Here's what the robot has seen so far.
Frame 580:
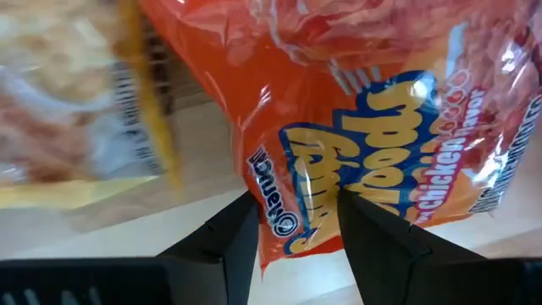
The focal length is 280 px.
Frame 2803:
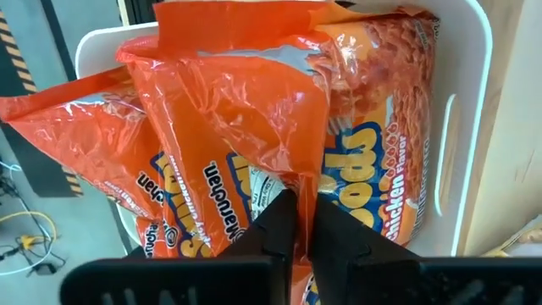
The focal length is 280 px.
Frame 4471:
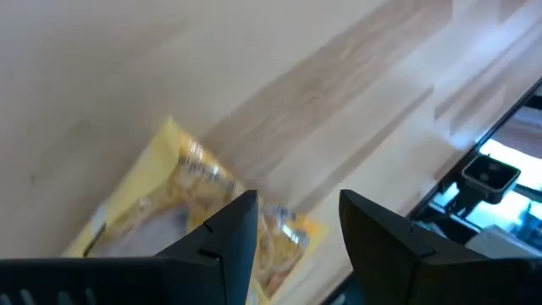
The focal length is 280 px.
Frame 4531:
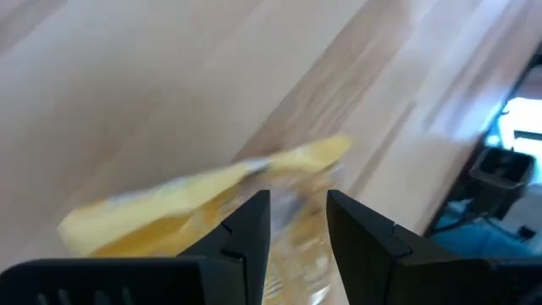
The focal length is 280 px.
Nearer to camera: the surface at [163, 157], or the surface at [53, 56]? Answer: surface at [53, 56]
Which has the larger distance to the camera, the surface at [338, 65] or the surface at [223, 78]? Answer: surface at [338, 65]
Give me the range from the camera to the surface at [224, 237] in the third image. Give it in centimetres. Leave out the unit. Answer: 7
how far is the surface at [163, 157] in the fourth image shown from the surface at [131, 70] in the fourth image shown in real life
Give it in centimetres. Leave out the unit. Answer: 4
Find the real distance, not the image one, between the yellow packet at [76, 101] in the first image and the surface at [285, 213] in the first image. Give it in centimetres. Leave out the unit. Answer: 7
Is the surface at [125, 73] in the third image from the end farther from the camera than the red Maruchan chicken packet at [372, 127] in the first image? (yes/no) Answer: Yes.
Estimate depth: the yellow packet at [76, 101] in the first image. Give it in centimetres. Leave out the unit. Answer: 7
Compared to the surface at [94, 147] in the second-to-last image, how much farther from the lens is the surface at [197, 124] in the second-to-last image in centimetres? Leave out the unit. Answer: 2
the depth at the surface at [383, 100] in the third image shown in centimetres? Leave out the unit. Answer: 21
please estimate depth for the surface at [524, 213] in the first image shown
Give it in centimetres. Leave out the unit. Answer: 16
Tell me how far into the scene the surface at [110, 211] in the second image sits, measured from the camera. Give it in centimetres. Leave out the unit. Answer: 172
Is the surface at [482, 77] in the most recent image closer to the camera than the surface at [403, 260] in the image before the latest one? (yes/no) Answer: No.
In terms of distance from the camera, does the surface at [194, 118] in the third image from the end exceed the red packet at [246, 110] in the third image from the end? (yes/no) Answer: Yes.
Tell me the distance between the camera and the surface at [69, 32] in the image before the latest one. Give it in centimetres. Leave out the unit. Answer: 9
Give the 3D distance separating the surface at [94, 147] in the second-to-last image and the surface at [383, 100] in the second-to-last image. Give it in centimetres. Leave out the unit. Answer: 19
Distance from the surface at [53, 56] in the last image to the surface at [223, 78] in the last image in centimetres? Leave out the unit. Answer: 6
